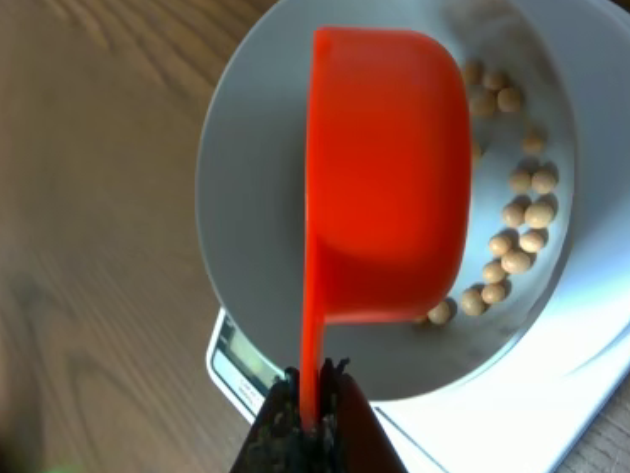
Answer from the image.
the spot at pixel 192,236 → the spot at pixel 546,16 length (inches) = 8.6
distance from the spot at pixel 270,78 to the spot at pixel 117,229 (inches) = 8.6
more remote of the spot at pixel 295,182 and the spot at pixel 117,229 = spot at pixel 117,229
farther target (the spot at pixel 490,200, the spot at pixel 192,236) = spot at pixel 192,236
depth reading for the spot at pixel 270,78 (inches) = 7.1
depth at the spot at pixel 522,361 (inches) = 6.6
